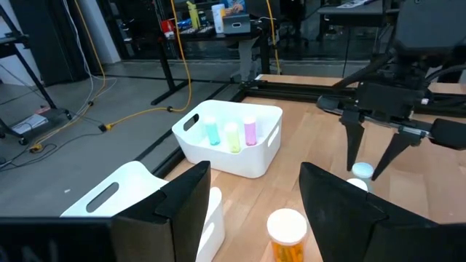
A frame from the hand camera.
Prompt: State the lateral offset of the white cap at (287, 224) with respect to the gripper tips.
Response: 5.1 cm right

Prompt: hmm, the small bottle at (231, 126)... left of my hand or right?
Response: Left

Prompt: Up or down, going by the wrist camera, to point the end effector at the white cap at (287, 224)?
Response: Down

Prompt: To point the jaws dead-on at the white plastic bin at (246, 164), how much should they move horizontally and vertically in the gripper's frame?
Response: 0.9 cm right, 14.0 cm down

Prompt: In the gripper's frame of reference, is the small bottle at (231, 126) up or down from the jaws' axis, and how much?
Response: 9.5 cm down

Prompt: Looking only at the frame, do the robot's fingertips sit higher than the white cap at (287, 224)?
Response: Yes

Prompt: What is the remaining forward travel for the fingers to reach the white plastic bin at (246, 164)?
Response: 28.1 cm

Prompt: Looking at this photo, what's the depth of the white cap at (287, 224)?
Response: 27.7 cm

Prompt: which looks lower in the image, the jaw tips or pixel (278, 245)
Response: Pixel (278, 245)

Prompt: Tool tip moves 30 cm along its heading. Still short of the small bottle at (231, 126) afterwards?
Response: Yes

